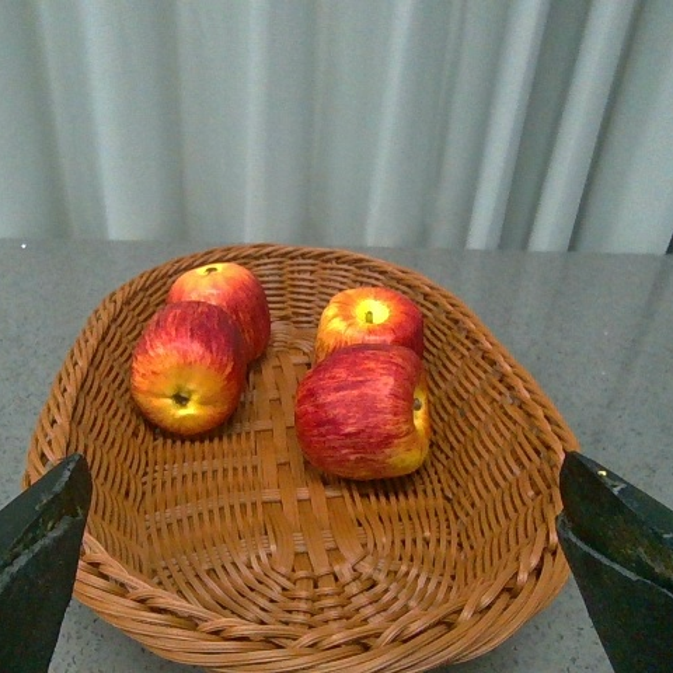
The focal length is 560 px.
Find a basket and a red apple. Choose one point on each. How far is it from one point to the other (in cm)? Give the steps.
Basket: at (230, 557), depth: about 25.0 cm
Red apple: at (225, 283), depth: about 35.6 cm
Gap across the image: about 13.4 cm
Depth gap = 35.6 - 25.0 = 10.6 cm
Straight-line distance = sqrt(gap across the image^2 + depth gap^2) = sqrt(13.4^2 + 10.6^2) = 17.1 cm
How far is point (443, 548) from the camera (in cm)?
25.5
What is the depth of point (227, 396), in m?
0.306
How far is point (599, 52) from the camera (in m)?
0.537
